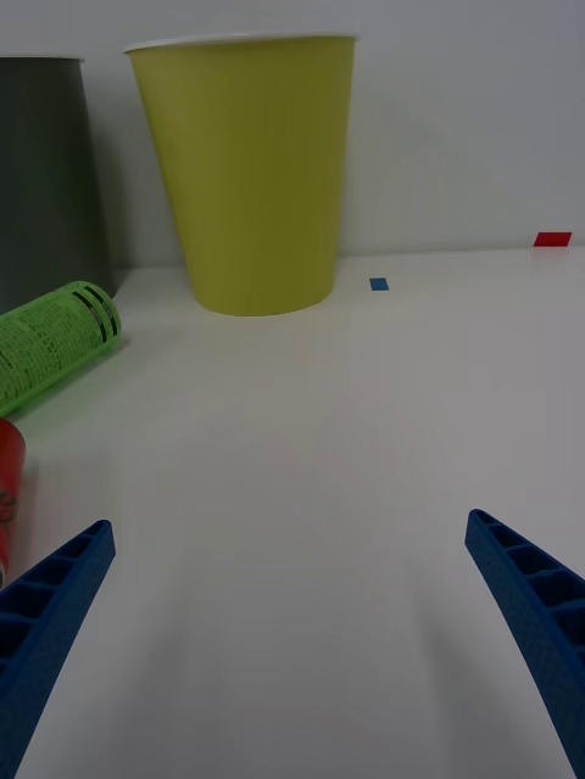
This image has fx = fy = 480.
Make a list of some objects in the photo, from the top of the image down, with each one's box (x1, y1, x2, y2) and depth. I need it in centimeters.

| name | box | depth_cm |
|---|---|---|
| yellow bucket | [126, 34, 356, 315] | 38.2 |
| green can | [0, 57, 115, 314] | 44.9 |
| green can | [0, 281, 121, 417] | 35.3 |

